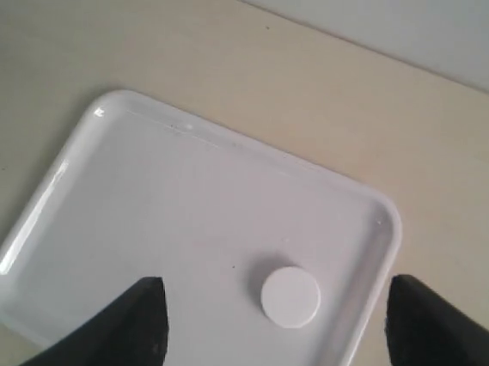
[INFO] remaining TCP advance to the tray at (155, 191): 202 mm
[INFO] the tray horizontal side vs hand: left
